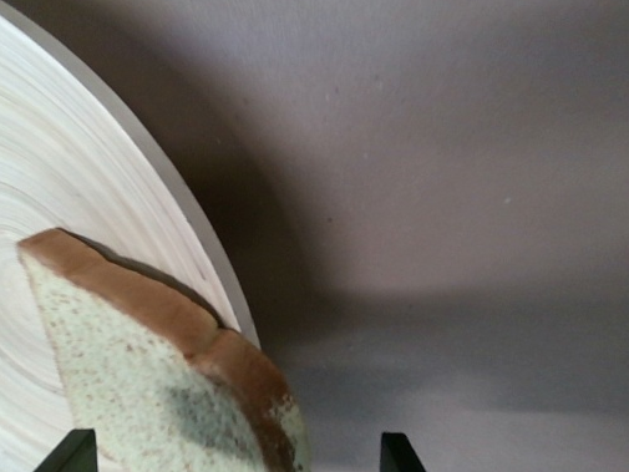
(1) In which lateral direction, left or right, does the bread slice sit relative to the gripper?
Solution: Left
(2) vertical offset of the bread slice from the tool axis in the end effector's frame?
Solution: Up: 1.5 cm
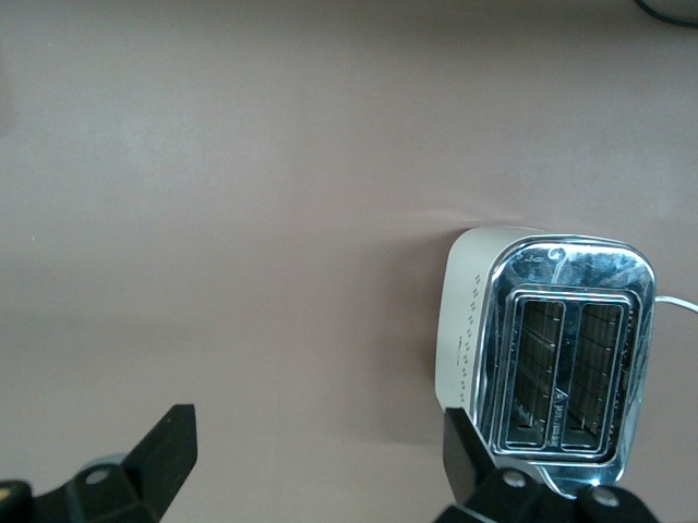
(3) In which lateral direction, left or right, does the toaster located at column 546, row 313 sit relative to the gripper?
Solution: Right
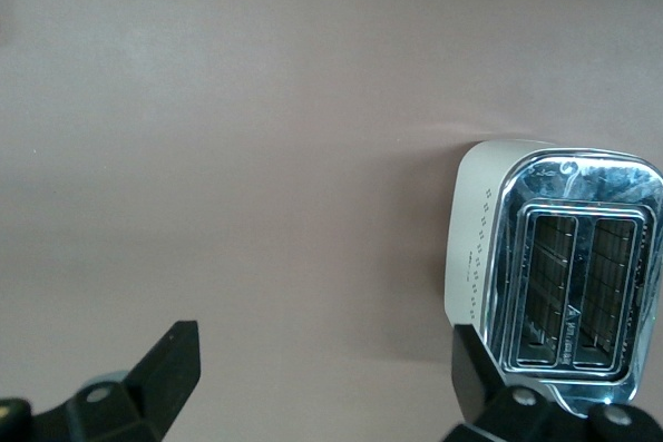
(4) In which lateral direction, left or right, does the toaster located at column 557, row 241 sit relative to the gripper?
Solution: Right
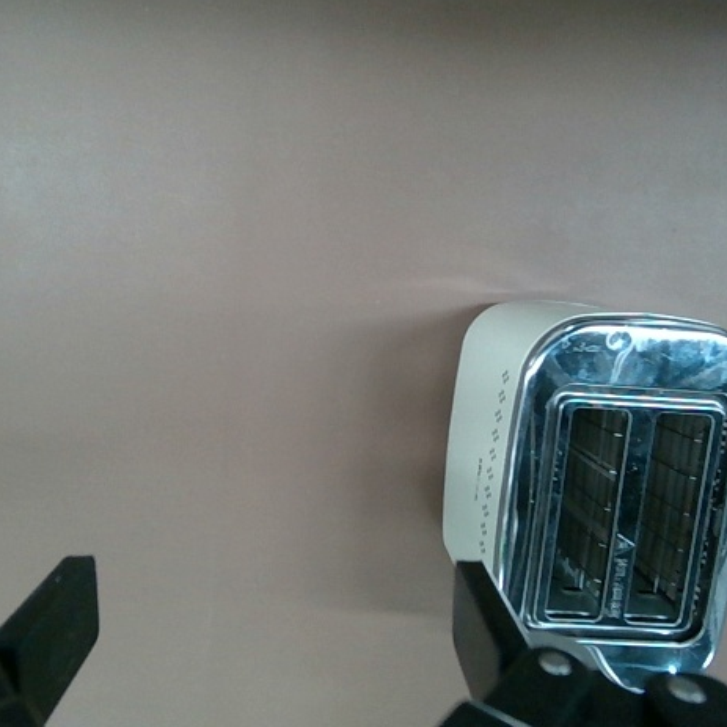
(5) In which lateral direction, left or right, does the toaster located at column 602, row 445 sit relative to the gripper?
Solution: Right
